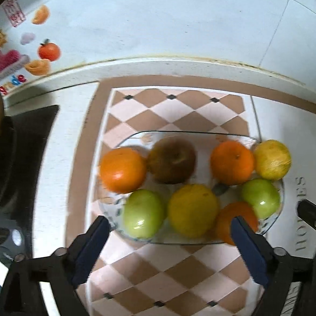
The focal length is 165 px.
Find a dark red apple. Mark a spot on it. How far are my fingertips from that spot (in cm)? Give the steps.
Where the fingertips would meet: pixel (168, 213), depth ≈ 13.1 cm
Dark red apple: pixel (171, 160), depth ≈ 19.0 cm
Ahead = object depth − fingertip depth = 19.0 − 13.1 = 5.9 cm
Right of the fingertips ≈ 0.3 cm
Down from the fingertips ≈ -4.6 cm
Straight-line distance = √(ahead² + right² + down²) = √(5.9² + 0.3² + (-4.6)²) = 7.5 cm
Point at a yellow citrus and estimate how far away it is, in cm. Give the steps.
Pixel: (193, 210)
Opposite edges: (172, 227), (214, 193)
Size in pixels = √((214 − 172)² + (227 − 193)²) = 54 px
Actual size ≈ 6.1 cm
Distance from the camera = focal length × actual size / size in pixels = 165 × 6.1 / 54 = 18.6 cm
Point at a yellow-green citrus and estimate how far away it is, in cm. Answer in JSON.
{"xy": [272, 159], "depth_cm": 18.2}
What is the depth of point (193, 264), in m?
0.213
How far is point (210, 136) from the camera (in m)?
0.237
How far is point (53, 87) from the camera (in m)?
0.305
